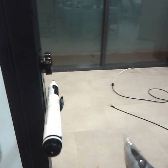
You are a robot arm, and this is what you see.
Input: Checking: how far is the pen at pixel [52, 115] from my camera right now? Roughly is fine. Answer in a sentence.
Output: The pen at pixel [52, 115] sits 6 inches from the camera.
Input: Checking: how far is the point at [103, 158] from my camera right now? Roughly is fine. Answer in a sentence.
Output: The point at [103, 158] sits 42 inches from the camera.
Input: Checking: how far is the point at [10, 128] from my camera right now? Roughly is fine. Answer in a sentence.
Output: The point at [10, 128] sits 7 inches from the camera.
